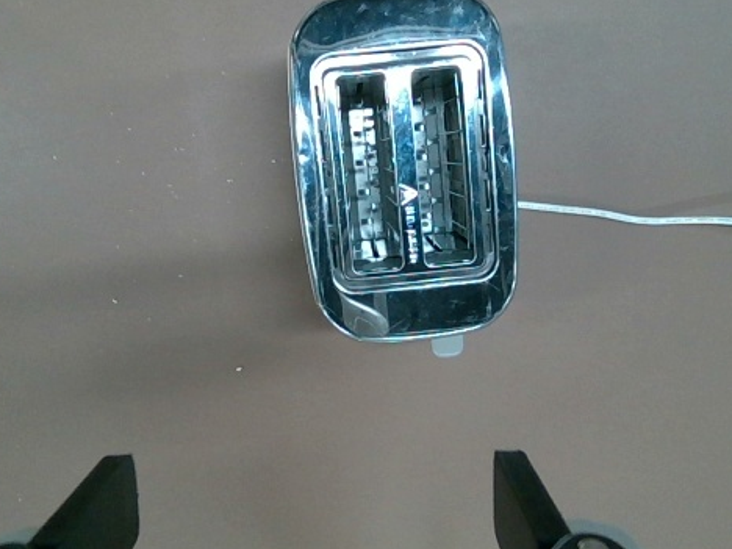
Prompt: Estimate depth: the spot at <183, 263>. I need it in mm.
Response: 614 millimeters from the camera.

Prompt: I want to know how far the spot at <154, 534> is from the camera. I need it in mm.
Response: 675 millimeters from the camera.

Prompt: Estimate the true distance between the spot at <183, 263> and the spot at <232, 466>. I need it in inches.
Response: Approximately 9.0 inches.

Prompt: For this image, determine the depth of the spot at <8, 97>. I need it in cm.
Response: 57.6 centimeters from the camera.

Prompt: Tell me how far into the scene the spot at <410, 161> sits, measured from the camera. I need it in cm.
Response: Roughly 42.1 centimeters from the viewpoint.

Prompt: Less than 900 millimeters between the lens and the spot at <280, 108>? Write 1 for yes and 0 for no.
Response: 1

